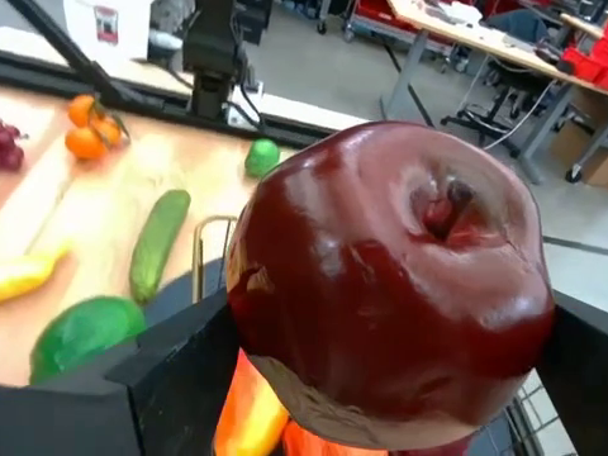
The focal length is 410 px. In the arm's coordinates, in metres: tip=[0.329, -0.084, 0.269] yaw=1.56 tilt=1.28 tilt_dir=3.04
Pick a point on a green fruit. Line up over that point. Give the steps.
Green fruit: pixel (94, 324)
Spot straight below the gripper: (379, 299)
Gap right in the picture ≈ -0.137 m
Gap up in the picture ≈ 0.122 m, ignoring height (the point only appears below the landing spot because of the viewpoint)
Picture right, in the arm's axes = (cos(yaw), sin(yaw)) = (cos(1.56), sin(1.56)) = (0.011, 1.000)
Picture up, in the arm's axes = (-sin(yaw), cos(yaw)) = (-1.000, 0.011)
Move = gap right × picture right + gap up × picture up = -0.137 × (0.011, 1.000) + 0.122 × (-1.000, 0.011) = (-0.124, -0.136) m
Goal = tip + move = (0.329, -0.084) + (-0.124, -0.136) = (0.205, -0.220) m
Length of the move = √((-0.124)² + (-0.136)²) = 0.184 m
Already lined up (within 0.02 m)? 0.184 ≥ 0.02, so no
